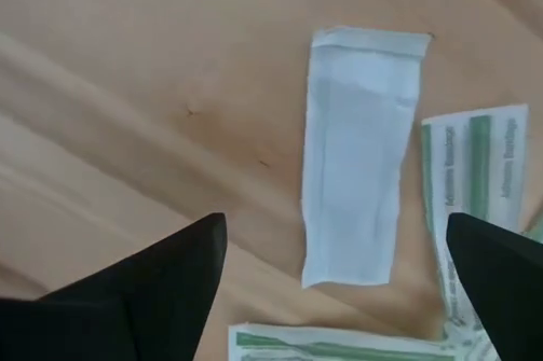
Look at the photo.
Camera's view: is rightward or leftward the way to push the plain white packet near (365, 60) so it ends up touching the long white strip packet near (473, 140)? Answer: Rightward
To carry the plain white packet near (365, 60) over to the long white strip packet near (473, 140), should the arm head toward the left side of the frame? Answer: No
